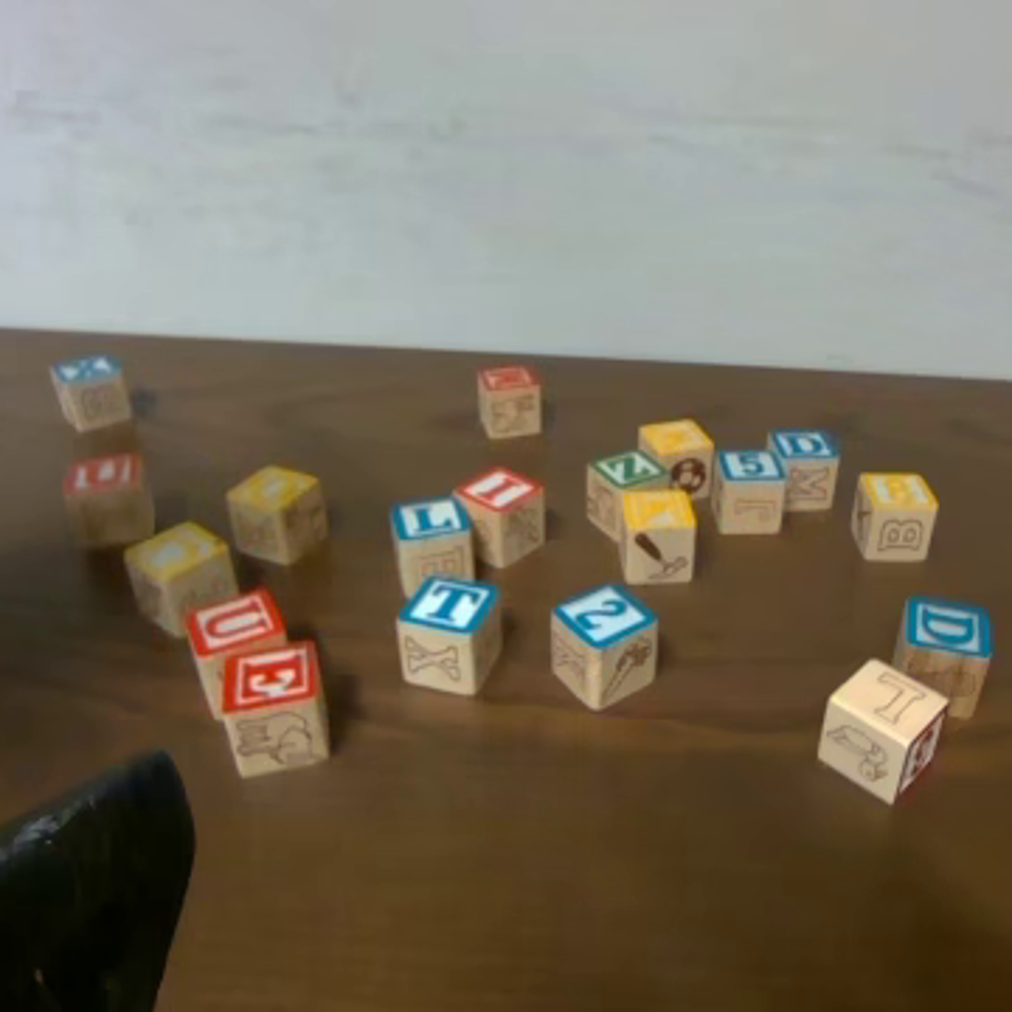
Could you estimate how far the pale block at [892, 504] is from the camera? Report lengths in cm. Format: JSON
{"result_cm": 42}
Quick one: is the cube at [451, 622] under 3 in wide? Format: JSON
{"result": true}
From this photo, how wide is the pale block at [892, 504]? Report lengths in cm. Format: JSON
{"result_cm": 4}
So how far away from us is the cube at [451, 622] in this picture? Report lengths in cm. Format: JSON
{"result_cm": 33}
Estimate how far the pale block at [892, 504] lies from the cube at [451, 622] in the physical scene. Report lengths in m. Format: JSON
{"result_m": 0.21}
